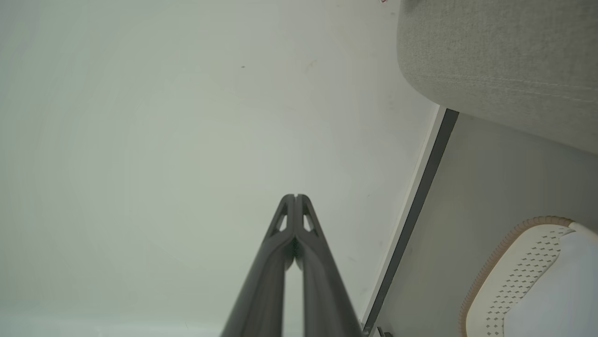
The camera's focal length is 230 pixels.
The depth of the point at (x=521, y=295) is 37.9 cm.
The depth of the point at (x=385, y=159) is 67.9 cm.
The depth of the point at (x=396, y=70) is 56.9 cm.
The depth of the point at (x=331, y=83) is 57.6 cm.
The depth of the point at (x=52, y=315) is 90.3 cm.
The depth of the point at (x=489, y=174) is 53.3 cm.
